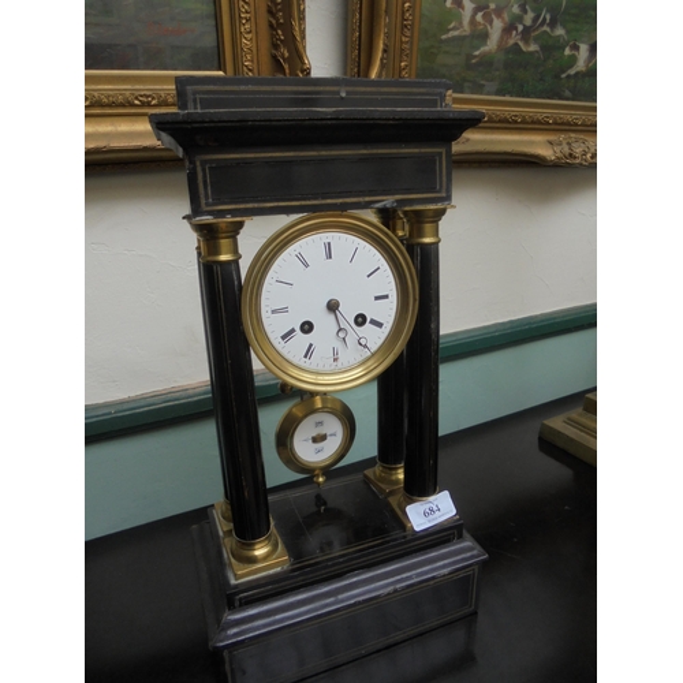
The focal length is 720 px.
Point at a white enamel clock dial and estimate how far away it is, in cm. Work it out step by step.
Pixel: (329, 301)
Endpoints: (277, 374), (383, 227)
Span in pixels = √((383 - 277)² + (374 - 227)²) = 181 px
True span ≈ 11.5 cm
Distance = focal length × true span / span in pixels = 720 × 11.5 / 181 = 45.7 cm
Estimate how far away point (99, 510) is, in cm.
59.2
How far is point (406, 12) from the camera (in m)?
0.566
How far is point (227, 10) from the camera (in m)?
0.522
